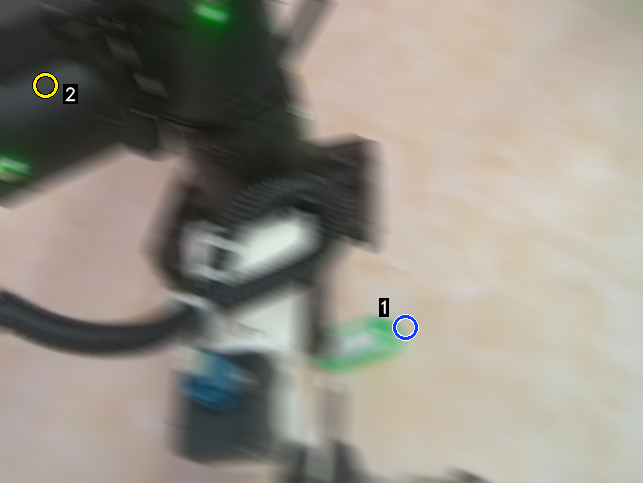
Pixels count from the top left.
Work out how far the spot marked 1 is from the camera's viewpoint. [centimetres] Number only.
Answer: 35.7
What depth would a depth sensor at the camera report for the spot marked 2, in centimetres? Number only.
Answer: 20.9
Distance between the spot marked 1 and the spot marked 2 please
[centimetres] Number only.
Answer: 22.5
